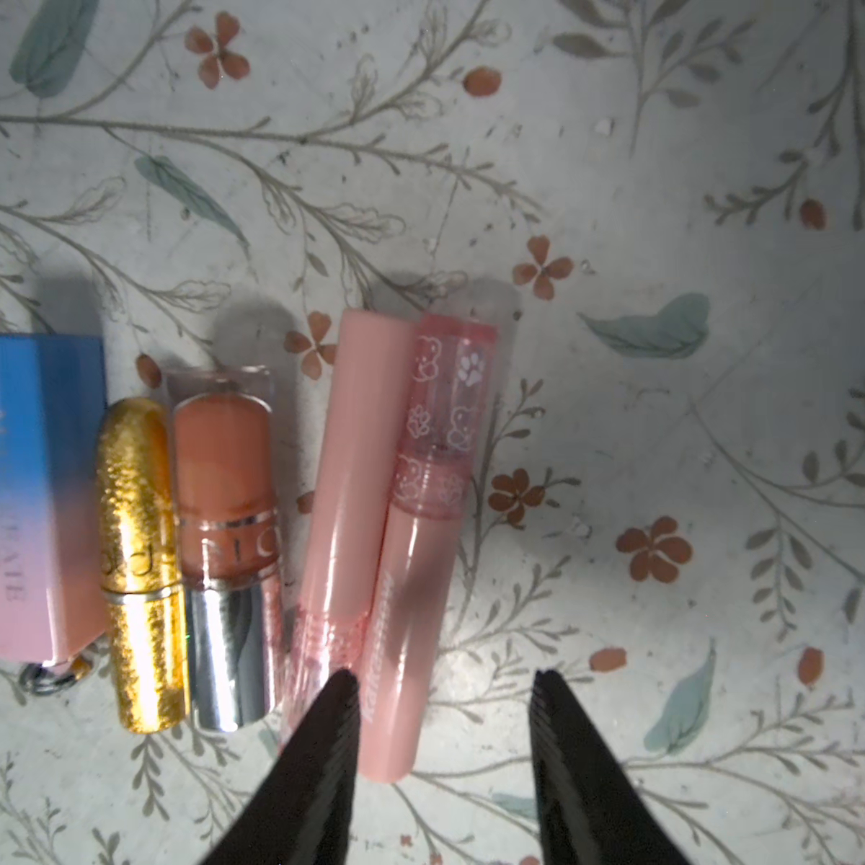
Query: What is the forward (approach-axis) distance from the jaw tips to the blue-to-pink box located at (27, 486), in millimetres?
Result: about 24 millimetres
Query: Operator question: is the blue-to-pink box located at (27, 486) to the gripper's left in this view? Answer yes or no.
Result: yes
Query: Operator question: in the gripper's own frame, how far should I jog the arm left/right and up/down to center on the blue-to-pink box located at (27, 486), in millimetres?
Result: left 92 millimetres / up 30 millimetres
